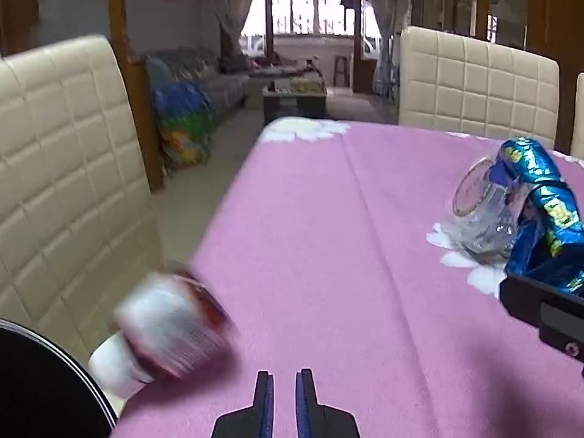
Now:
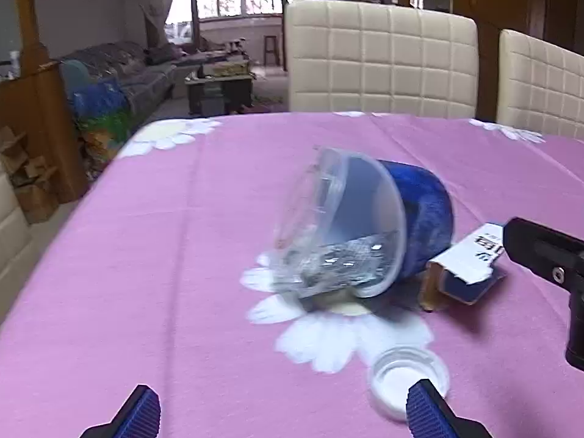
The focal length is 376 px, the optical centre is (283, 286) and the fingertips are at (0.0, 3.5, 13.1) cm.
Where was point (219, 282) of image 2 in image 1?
[409, 239]
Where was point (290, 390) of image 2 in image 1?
[487, 309]
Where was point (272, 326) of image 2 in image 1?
[461, 269]
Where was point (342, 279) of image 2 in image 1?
[506, 242]
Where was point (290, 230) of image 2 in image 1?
[469, 205]
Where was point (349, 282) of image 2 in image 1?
[510, 246]
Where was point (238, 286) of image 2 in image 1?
[426, 242]
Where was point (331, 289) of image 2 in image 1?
[497, 248]
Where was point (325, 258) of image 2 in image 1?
[496, 225]
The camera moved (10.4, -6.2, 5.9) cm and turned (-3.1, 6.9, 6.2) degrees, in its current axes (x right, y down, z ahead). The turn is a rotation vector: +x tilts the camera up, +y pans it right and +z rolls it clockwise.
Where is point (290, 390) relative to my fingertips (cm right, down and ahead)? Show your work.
In image 1: (487, 309)
Lens distortion: too large to triangulate
Depth by eye ≈ 18.2 cm
Right of the camera = (x - centre x) * depth / focal length = (290 - 283) * 18.2 / 376 = 0.3 cm
Down from the camera = (y - centre y) * depth / focal length = (390 - 286) * 18.2 / 376 = 5.0 cm
Offset = (right, down, depth) - fingertips = (0.3, 5.0, 18.2) - (0.0, 3.5, 13.1) = (0.3, 1.5, 5.1) cm
Between the fingers? no
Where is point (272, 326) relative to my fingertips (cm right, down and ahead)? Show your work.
In image 1: (461, 269)
Lens distortion: too large to triangulate
Depth by eye ≈ 21.5 cm
Right of the camera = (x - centre x) * depth / focal length = (272 - 283) * 21.5 / 376 = -0.6 cm
Down from the camera = (y - centre y) * depth / focal length = (326 - 286) * 21.5 / 376 = 2.3 cm
Offset = (right, down, depth) - fingertips = (-0.6, 2.3, 21.5) - (0.0, 3.5, 13.1) = (-0.6, -1.2, 8.4) cm
Between the fingers? no
